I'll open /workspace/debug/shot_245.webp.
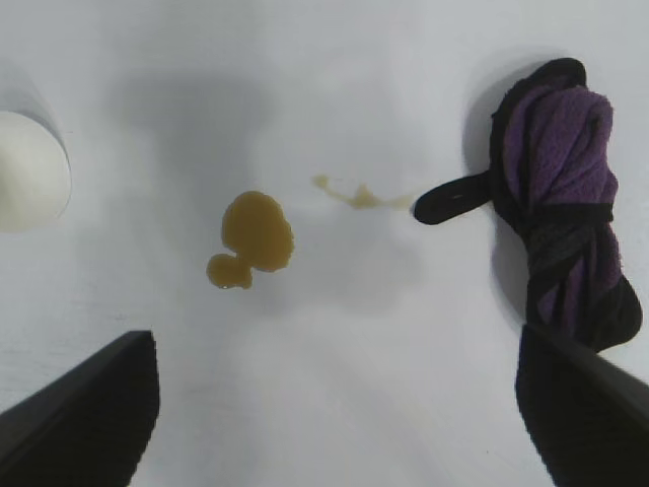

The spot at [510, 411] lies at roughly 26.3 cm from the camera.
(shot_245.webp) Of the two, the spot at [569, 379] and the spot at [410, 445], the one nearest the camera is the spot at [569, 379].
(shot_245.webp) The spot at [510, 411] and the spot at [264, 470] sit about 13.7 cm from each other.
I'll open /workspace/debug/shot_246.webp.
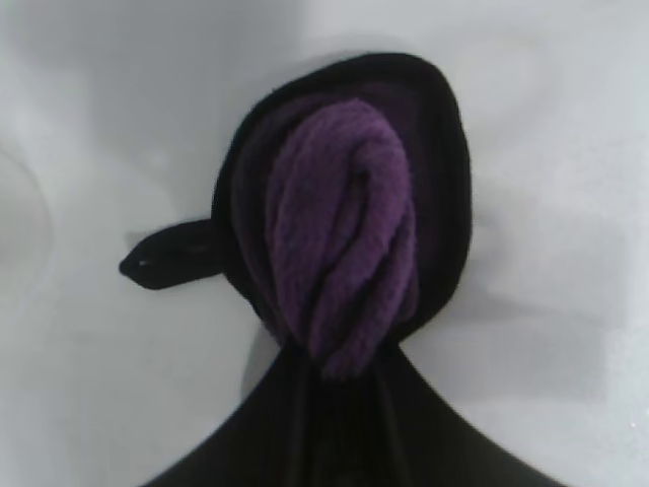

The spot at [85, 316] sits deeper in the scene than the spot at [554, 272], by 2.9 cm.
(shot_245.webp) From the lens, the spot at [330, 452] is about 28.4 cm away.
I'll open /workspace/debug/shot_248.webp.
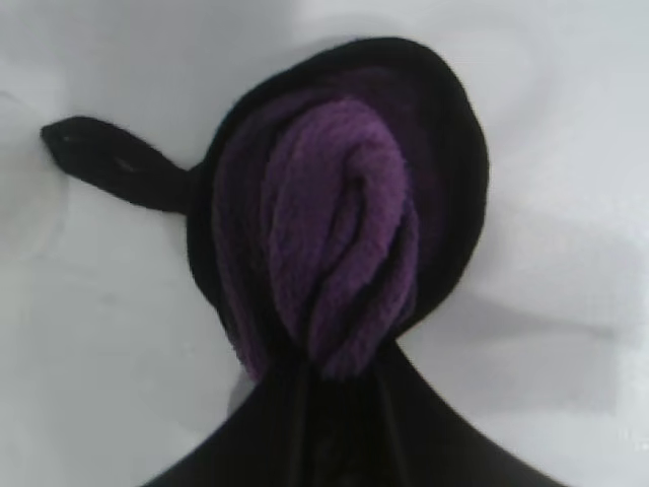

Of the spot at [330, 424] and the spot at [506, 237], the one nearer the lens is the spot at [330, 424].
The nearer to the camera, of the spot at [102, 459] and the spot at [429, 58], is the spot at [429, 58].
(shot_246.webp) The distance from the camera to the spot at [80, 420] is 18.1 cm.
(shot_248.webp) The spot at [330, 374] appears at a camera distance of 9.6 cm.
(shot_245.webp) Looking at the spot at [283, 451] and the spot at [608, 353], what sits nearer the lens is the spot at [608, 353].
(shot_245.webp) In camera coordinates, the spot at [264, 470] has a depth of 29.3 cm.
